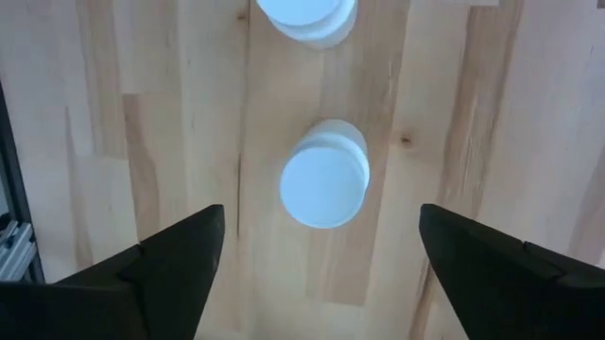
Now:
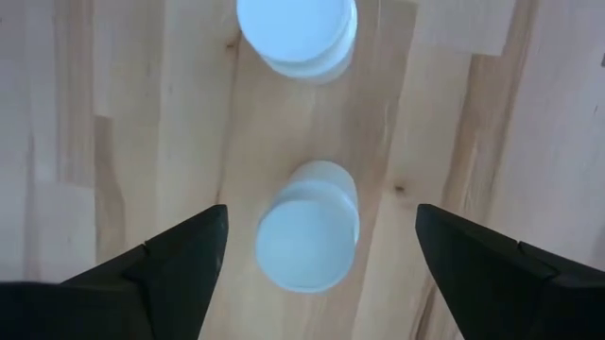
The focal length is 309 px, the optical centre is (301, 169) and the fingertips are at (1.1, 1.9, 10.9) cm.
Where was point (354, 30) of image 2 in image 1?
out of view
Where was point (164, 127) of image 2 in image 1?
[187, 98]
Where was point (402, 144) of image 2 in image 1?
[406, 99]
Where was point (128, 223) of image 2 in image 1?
[161, 189]
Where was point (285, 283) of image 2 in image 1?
[305, 221]
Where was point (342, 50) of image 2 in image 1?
[346, 9]
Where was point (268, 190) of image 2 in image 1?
[285, 149]
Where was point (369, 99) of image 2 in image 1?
[373, 58]
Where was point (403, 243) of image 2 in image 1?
[411, 190]
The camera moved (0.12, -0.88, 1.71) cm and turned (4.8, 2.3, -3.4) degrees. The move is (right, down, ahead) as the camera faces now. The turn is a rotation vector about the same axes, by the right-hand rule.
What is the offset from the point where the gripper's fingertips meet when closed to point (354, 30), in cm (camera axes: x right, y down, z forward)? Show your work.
Same point in image 1: out of view, so can't triangulate
Depth by eye ≈ 11.0 cm
Right of the camera = (x - centre x) × depth / focal length = (354 - 301) × 11.0 / 309 = 1.9 cm
Down from the camera = (y - centre y) × depth / focal length = (30 - 169) × 11.0 / 309 = -4.9 cm
Offset = (right, down, depth) - fingertips = (1.9, -4.9, 11.0) - (1.1, 1.9, 10.9) = (0.8, -6.8, 0.1) cm
Between the fingers? no
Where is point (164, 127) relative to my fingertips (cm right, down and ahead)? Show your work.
Same point in image 1: (187, 98)
Lens distortion: small
Without the rotation = (187, 98) rotated by (-4.8, -2.3, 3.4) degrees = (178, 117)
Shift in x = 178 - 164 = 14 px
Pixels from centre = 178 - 301 = -123 px
Depth = (focal length × move right - pixels from centre × move ahead) / shift = (309 × 0.12 - (-123) × 1.71) / 14 = (37.08 - (-210.33)) / 14 = 247.41 / 14 = 17.7 cm
Right of the camera = (x - centre x) × depth / focal length = (164 - 301) × 17.7 / 309 = -7.8 cm
Down from the camera = (y - centre y) × depth / focal length = (127 - 169) × 17.7 / 309 = -2.4 cm
Offset = (right, down, depth) - fingertips = (-7.8, -2.4, 17.7) - (1.1, 1.9, 10.9) = (-8.9, -4.3, 6.8) cm
Between the fingers? no
